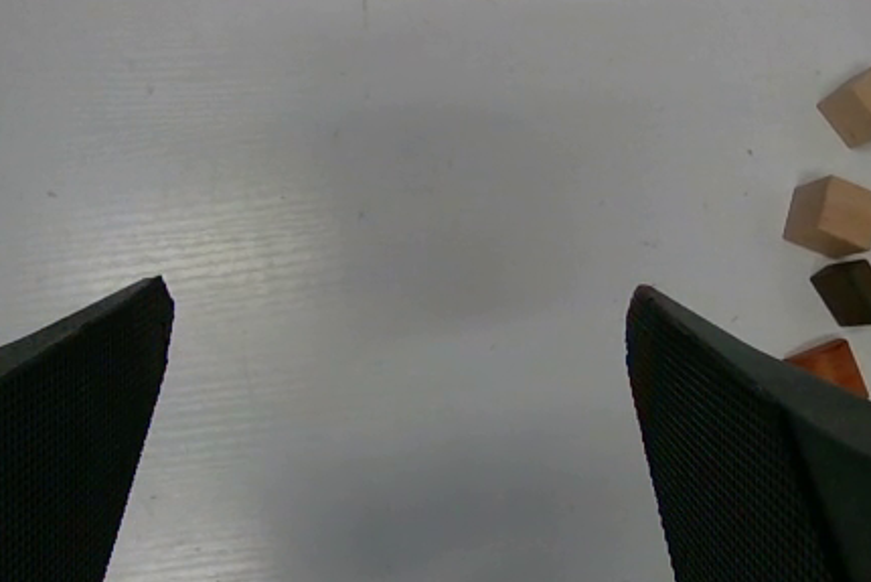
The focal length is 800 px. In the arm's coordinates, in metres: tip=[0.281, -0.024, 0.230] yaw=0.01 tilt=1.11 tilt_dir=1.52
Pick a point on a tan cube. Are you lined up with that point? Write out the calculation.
Tan cube: pixel (835, 215)
Spot straight below the gripper: (346, 348)
Gap right in the picture ~ 0.232 m
Gap up in the picture ~ 0.066 m
Picture right, in the arm's axes = (cos(yaw), sin(yaw)) = (cos(0.01), sin(0.01)) = (1.000, 0.010)
Picture up, in the arm's axes = (-sin(yaw), cos(yaw)) = (-0.010, 1.000)
Move = gap right * picture right + gap up * picture up = 0.232 * (1.000, 0.010) + 0.066 * (-0.010, 1.000) = (0.231, 0.068) m
New position = tip + move = (0.281, -0.024) + (0.231, 0.068) = (0.512, 0.044) m
Distance to move = sqrt(0.231**2 + 0.068**2) = 0.241 m
Lined up (within 0.02 m)? 0.241 >= 0.02, so no
